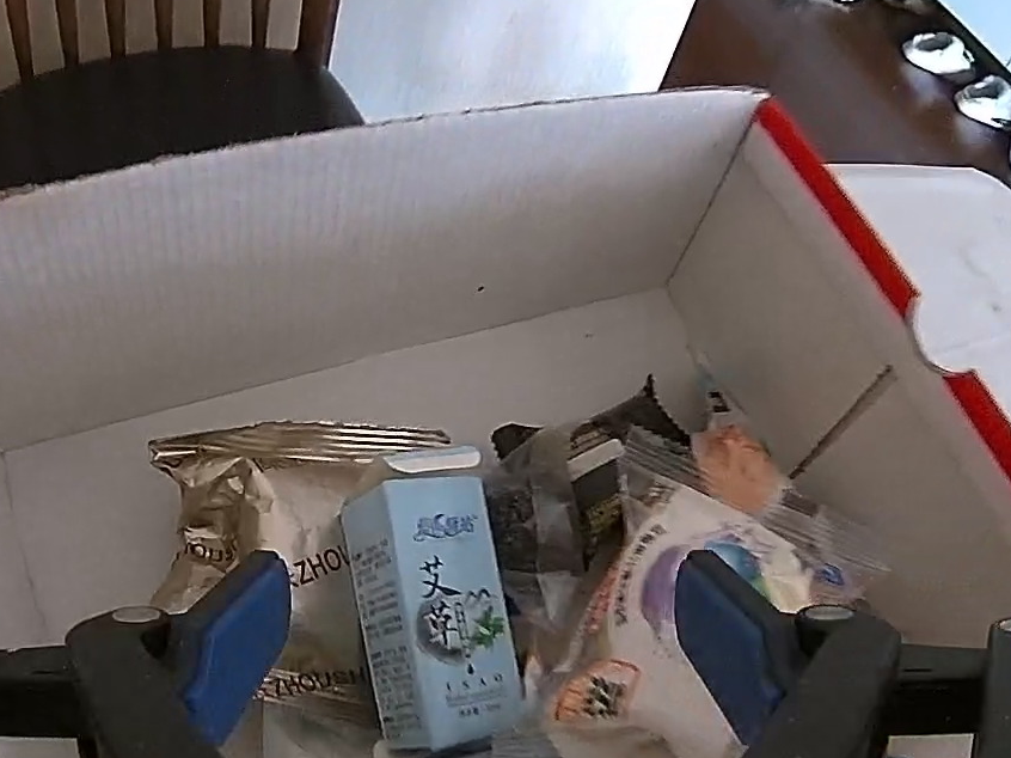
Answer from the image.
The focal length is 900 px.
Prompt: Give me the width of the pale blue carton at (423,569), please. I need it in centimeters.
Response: approximately 3.7 cm

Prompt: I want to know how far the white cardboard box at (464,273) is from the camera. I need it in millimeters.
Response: approximately 309 mm

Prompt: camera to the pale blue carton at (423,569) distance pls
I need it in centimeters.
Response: approximately 22.0 cm

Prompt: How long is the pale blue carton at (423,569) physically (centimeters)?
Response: approximately 7.0 cm

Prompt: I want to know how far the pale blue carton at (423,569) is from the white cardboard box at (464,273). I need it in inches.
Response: approximately 4.8 in

